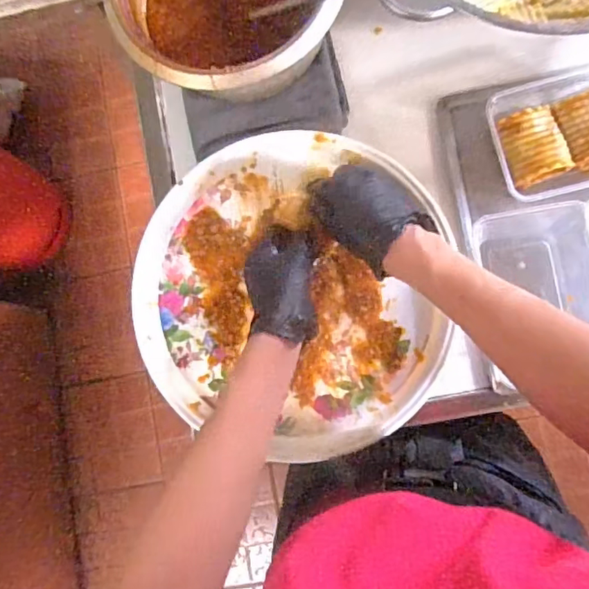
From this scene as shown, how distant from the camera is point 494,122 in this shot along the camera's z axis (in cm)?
53.5

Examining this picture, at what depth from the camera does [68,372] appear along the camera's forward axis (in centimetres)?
147.4

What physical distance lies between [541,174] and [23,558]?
1.34 metres

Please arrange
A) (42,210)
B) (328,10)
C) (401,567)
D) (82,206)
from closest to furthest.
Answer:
(401,567) → (328,10) → (42,210) → (82,206)

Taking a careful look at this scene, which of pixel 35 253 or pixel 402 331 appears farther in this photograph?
pixel 35 253

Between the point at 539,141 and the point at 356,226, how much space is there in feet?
0.71

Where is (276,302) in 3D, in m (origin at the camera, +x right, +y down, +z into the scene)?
(-0.016, 0.007, 0.477)

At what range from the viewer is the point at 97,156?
1.64 m

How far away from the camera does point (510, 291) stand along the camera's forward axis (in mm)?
413

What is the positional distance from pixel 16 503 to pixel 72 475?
19.3 cm

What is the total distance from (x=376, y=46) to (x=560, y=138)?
22.8 centimetres

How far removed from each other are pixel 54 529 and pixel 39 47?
1353mm

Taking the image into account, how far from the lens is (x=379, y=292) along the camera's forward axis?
1.870 feet

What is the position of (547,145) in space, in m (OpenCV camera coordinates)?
(0.262, -0.154, 0.538)

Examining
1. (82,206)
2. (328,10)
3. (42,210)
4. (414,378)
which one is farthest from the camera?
(82,206)

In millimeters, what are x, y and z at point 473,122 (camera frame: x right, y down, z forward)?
(199, -191, 576)

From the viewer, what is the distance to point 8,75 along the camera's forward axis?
5.054ft

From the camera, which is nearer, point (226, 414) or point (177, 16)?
point (226, 414)

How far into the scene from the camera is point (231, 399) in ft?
1.46

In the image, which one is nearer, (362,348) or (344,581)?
(344,581)

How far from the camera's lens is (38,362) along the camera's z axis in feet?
4.58

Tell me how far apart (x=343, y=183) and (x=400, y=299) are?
14.4 cm

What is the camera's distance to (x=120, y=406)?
1576 millimetres
